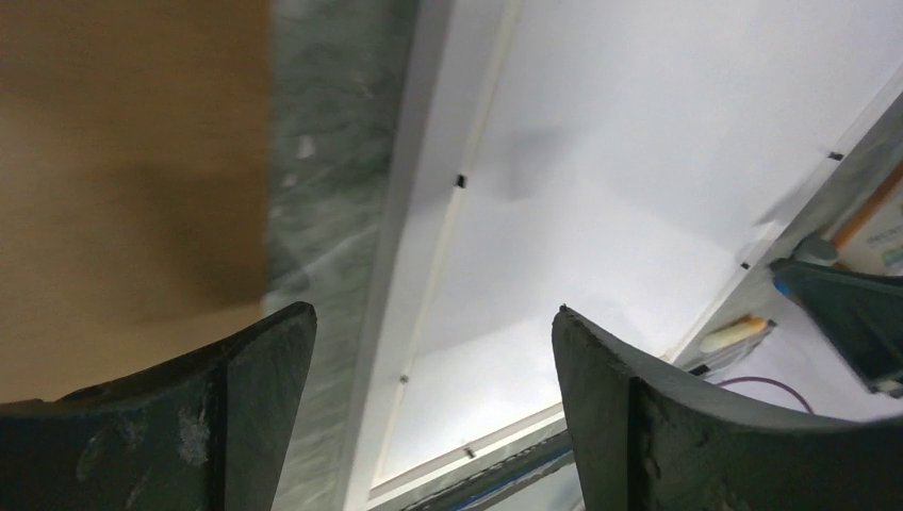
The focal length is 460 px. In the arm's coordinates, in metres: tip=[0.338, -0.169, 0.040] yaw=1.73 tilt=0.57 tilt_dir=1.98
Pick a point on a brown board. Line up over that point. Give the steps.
Brown board: at (136, 80)
Spot straight below the gripper: (396, 266)
Offset right in the image ≈ -0.052 m
Offset up in the image ≈ 0.077 m
Image right, in the arm's axes = (cos(yaw), sin(yaw)) = (cos(1.73), sin(1.73)) = (-0.159, 0.987)
Image up, in the arm's axes = (-sin(yaw), cos(yaw)) = (-0.987, -0.159)
Move = offset right × image right + offset up × image up = -0.052 × (-0.159, 0.987) + 0.077 × (-0.987, -0.159) = (-0.068, -0.064) m
New position = tip + move = (0.338, -0.169) + (-0.068, -0.064) = (0.270, -0.233) m
Length of the move = √((-0.068)² + (-0.064)²) = 0.093 m
Lined up before moving (within 0.02 m)? 0.093 ≥ 0.02, so no
